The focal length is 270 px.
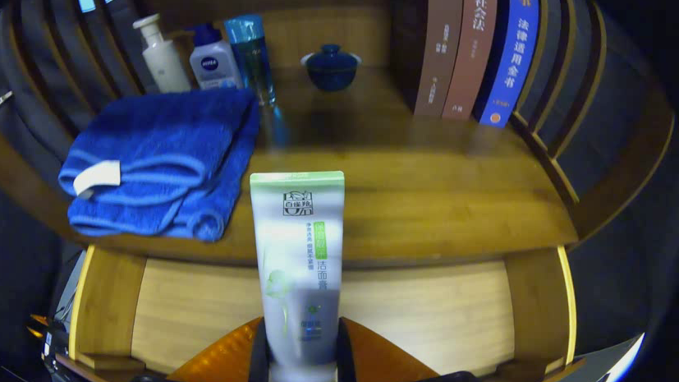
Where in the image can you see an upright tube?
(298,266)

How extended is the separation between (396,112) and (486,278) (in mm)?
260

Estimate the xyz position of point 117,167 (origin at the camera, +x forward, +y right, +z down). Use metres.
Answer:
(0.172, -0.187, -0.028)

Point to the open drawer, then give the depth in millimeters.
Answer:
(429,315), 263 millimeters

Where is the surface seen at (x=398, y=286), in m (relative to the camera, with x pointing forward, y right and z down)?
(0.284, 0.070, 0.122)

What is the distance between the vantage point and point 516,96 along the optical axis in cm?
24.8

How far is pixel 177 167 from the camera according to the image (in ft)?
0.599

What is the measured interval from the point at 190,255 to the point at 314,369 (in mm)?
147

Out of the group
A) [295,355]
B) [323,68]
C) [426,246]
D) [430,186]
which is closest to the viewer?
[295,355]

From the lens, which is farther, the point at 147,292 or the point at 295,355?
the point at 147,292

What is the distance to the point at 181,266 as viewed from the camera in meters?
0.287

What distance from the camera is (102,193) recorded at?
6.50 inches

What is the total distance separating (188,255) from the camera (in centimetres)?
18.9

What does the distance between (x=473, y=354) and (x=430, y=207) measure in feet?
0.711

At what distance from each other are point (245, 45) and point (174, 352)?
41.4 centimetres

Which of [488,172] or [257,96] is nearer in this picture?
[488,172]

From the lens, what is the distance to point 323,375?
0.338ft

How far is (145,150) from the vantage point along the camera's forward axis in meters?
0.182

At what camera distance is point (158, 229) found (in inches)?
7.02
